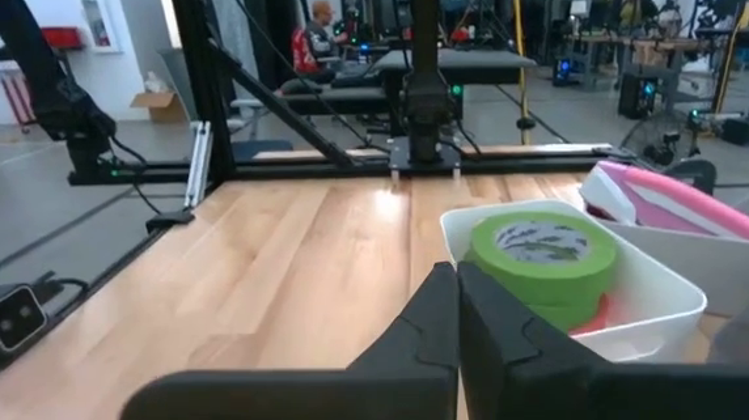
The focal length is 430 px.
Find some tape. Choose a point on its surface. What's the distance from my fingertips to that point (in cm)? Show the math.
Where the fingertips would meet: pixel (457, 279), depth ≈ 10.9 cm
Tape: pixel (545, 251), depth ≈ 34.9 cm
Forward = object depth - fingertip depth = 34.9 - 10.9 = 24.0 cm
Right of the fingertips ≈ 9.6 cm
Down from the fingertips ≈ 1.8 cm
Straight-line distance = √(forward² + right² + down²) = √(24.0² + 9.6² + 1.8²) = 25.9 cm
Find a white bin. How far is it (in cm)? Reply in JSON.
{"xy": [659, 301], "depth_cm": 30.8}
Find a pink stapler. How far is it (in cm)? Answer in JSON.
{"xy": [633, 196], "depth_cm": 40.5}
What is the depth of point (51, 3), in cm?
391.1
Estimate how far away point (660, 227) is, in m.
0.395
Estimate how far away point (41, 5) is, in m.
3.897
